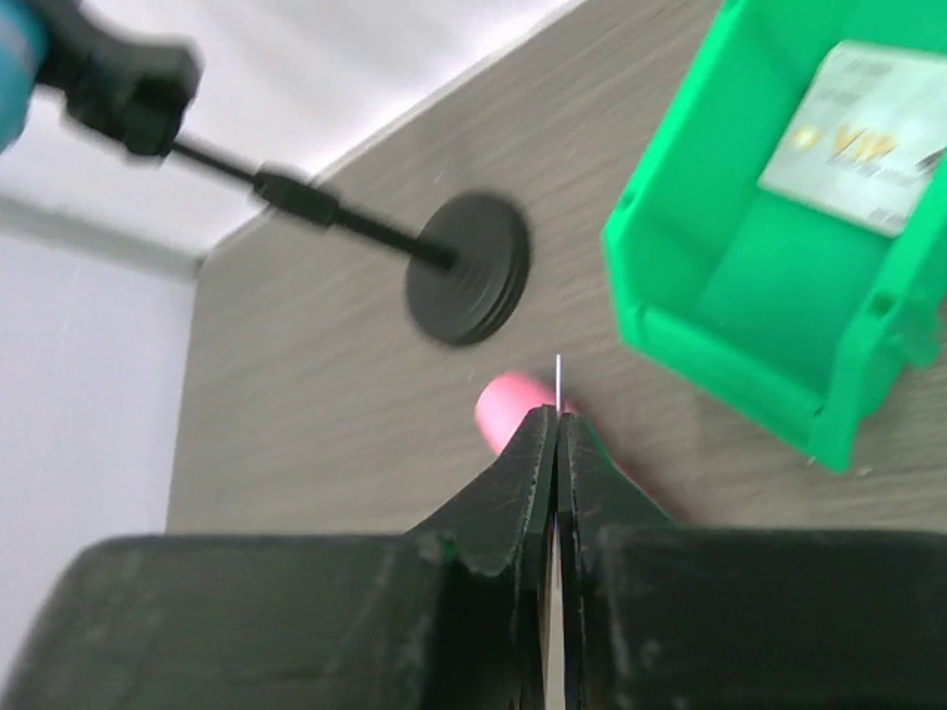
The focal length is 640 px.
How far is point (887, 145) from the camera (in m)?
0.270
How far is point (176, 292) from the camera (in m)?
0.785
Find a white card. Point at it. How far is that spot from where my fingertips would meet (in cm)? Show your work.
Where the fingertips would meet: pixel (554, 429), depth ~ 14.9 cm
White card: pixel (888, 104), depth ~ 27.3 cm
Ahead = object depth - fingertip depth = 27.3 - 14.9 = 12.4 cm
Right of the fingertips ~ 14.1 cm
Down from the fingertips ~ -12.6 cm
Total distance = sqrt(ahead**2 + right**2 + down**2) = sqrt(12.4**2 + 14.1**2 + (-12.6)**2) = 22.6 cm
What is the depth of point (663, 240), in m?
0.288
